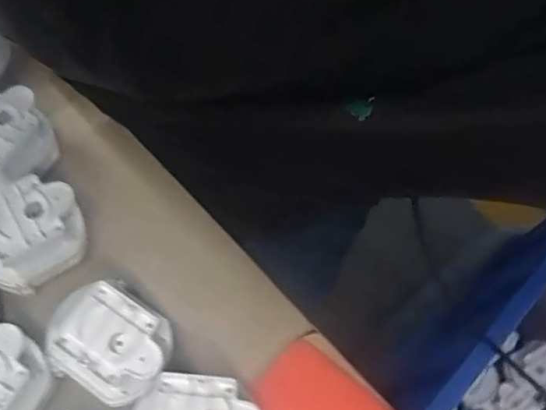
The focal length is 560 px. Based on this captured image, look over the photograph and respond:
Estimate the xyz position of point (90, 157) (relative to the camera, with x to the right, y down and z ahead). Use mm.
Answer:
(-132, -34, 387)

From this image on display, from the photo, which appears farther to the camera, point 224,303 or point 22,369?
point 224,303

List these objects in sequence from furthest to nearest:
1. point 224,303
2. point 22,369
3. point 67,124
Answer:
1. point 67,124
2. point 224,303
3. point 22,369

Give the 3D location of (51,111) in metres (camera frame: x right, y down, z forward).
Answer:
(-0.167, -0.070, 0.401)

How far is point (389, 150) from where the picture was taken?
0.262 meters

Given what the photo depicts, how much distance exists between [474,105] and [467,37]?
0.027 m

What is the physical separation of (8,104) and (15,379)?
175 millimetres

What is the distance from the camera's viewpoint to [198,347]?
340mm

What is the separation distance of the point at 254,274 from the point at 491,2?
212 millimetres

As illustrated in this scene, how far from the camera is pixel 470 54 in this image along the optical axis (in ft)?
0.713

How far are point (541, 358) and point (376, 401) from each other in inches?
21.24

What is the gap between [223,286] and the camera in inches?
14.20

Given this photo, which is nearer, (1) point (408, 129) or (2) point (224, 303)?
(1) point (408, 129)

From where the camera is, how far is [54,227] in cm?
31.3

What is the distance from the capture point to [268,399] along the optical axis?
1.077 ft

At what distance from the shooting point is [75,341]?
11.42 inches

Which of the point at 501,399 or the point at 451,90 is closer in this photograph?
the point at 451,90

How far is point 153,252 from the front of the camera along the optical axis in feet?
1.197

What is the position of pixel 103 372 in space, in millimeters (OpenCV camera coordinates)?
(-91, 88, 283)

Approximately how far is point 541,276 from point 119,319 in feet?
1.428

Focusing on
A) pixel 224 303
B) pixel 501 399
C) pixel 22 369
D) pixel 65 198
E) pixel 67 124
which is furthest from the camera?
pixel 501 399

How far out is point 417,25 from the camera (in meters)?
0.212
